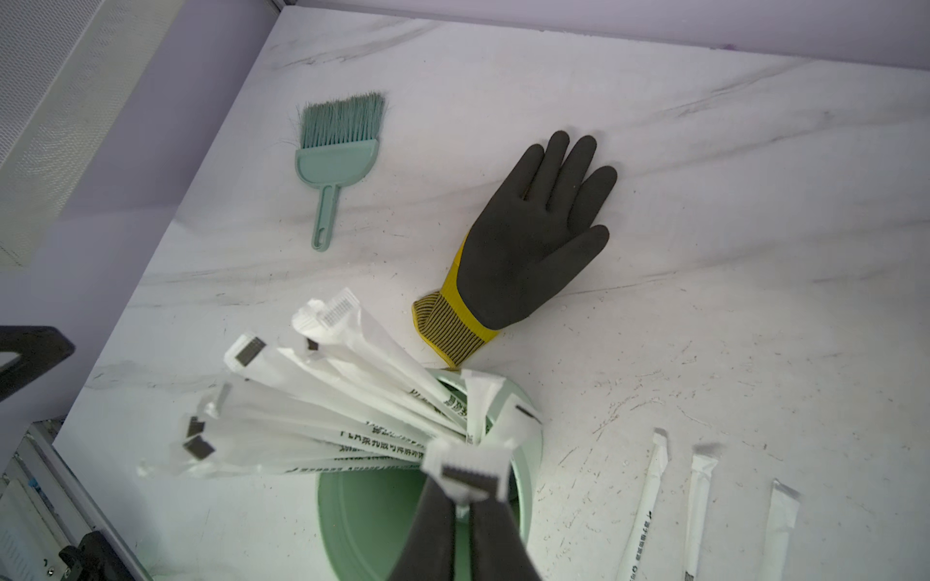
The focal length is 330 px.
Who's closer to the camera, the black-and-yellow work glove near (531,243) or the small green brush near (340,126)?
black-and-yellow work glove
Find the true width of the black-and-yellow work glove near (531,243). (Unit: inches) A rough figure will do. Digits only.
4
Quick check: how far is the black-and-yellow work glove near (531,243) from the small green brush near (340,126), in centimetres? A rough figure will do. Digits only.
29
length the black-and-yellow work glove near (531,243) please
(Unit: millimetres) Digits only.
215
